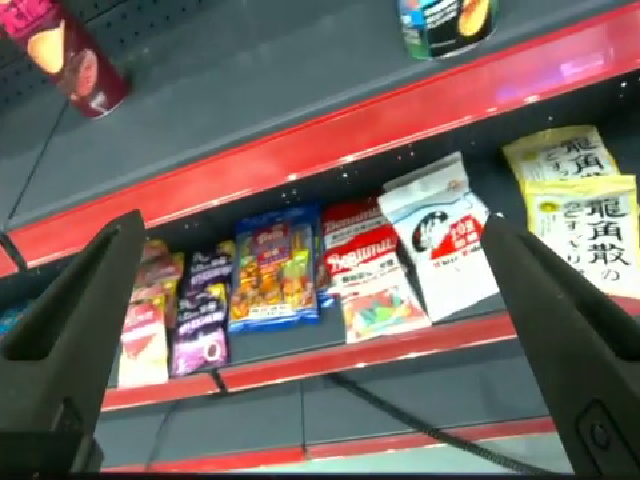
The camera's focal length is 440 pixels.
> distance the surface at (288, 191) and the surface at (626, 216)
50.0 centimetres
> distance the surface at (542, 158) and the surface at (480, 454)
60.5 centimetres
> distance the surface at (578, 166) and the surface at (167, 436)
108.6 centimetres
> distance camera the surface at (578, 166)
69.0 centimetres
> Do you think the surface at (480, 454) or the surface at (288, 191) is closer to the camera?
The surface at (288, 191)
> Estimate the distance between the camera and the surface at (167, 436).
111.5 centimetres
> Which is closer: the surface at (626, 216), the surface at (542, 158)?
The surface at (626, 216)
